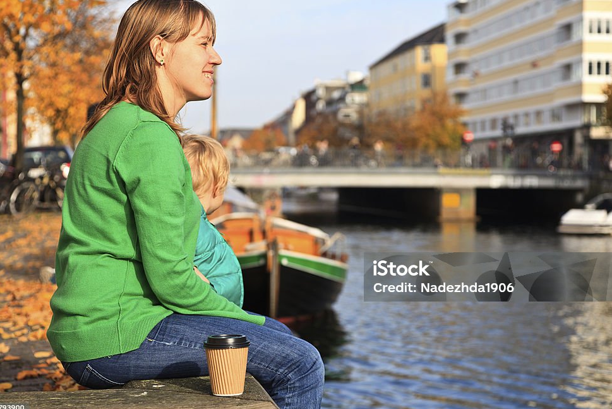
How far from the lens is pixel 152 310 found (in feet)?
9.48

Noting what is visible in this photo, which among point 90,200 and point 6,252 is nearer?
point 90,200

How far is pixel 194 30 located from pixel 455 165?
54742 mm

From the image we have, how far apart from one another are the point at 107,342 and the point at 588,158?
64366 mm

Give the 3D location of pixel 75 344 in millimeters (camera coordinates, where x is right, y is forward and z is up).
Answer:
(-674, 2885, -408)

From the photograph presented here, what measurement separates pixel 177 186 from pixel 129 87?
1.36 feet

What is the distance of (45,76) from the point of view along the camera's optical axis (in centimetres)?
3277

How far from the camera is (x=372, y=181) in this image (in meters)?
54.8

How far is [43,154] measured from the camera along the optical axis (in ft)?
92.1

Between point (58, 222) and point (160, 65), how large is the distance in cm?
1934

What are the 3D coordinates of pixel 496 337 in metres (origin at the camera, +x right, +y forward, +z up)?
(3.29, 17.13, -2.31)

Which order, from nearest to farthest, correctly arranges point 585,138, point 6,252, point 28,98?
point 6,252, point 28,98, point 585,138

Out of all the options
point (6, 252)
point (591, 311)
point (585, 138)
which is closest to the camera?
point (6, 252)

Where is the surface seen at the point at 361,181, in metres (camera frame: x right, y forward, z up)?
(3.09, 54.96, 1.26)

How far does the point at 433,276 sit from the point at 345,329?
2.12 meters

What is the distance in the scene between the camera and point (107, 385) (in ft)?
9.81

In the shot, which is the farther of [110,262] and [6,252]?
[6,252]

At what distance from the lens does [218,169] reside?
4006 millimetres

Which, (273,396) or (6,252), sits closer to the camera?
(273,396)

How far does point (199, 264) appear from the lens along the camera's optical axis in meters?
3.72

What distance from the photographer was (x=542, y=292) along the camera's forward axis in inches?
955

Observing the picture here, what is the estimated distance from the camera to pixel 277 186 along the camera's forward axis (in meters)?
55.8

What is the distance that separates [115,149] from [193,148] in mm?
1153
